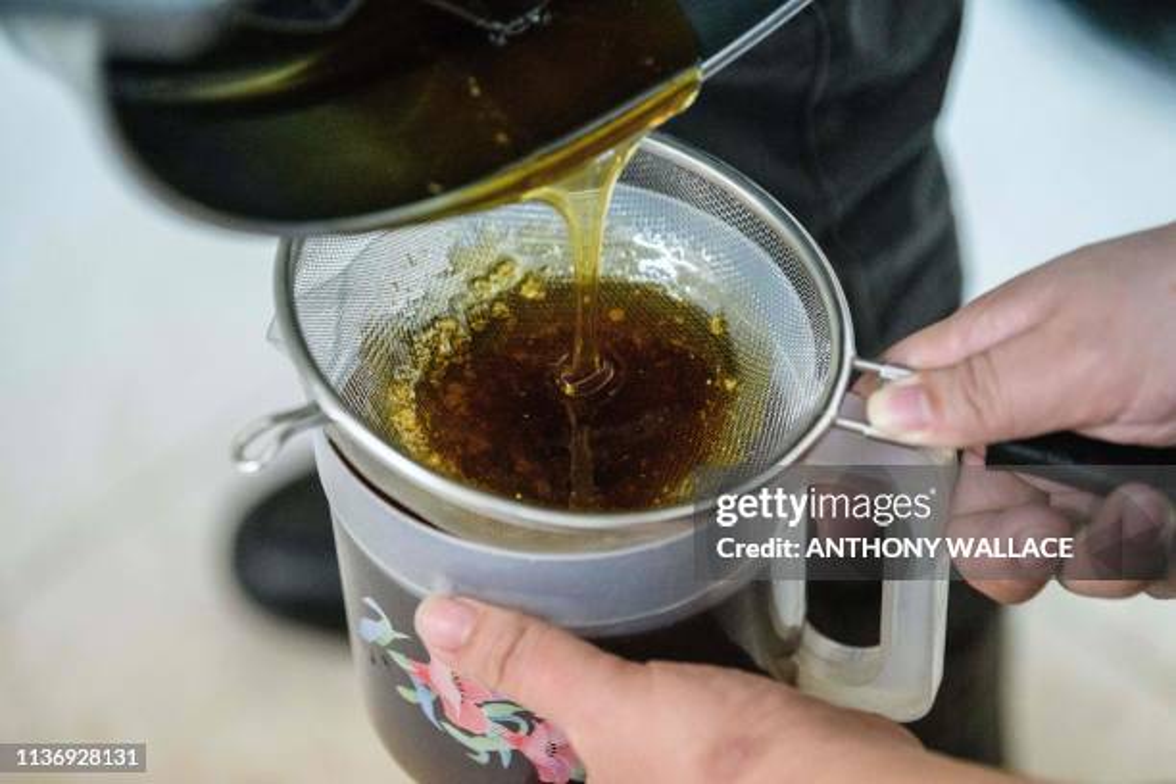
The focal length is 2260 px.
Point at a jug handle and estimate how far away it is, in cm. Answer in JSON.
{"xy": [900, 627], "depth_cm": 65.1}
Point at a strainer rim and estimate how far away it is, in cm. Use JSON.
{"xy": [590, 519], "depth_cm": 58.7}
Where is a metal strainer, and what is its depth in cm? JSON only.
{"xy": [644, 241], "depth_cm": 69.9}
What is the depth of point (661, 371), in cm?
66.9
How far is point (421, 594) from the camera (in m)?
0.62
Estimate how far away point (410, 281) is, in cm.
68.7
